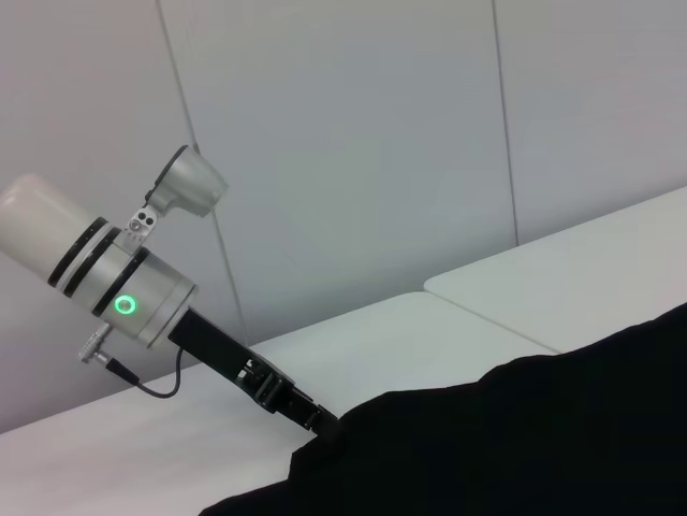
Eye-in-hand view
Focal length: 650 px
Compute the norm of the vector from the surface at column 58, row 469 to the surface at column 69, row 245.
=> 0.264 m.
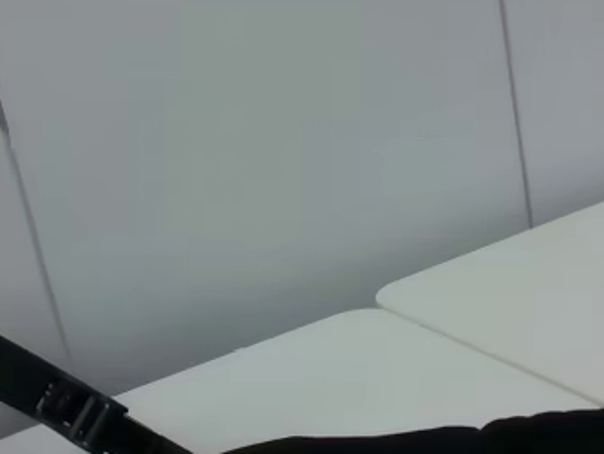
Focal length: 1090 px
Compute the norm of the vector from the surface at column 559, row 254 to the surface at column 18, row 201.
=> 0.392 m.
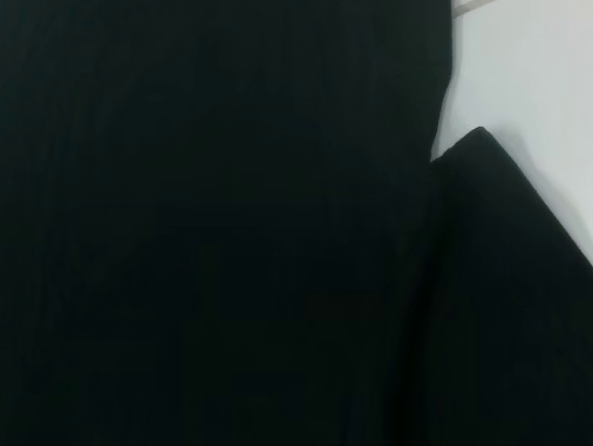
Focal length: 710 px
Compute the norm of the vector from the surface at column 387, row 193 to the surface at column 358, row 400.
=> 0.085 m.
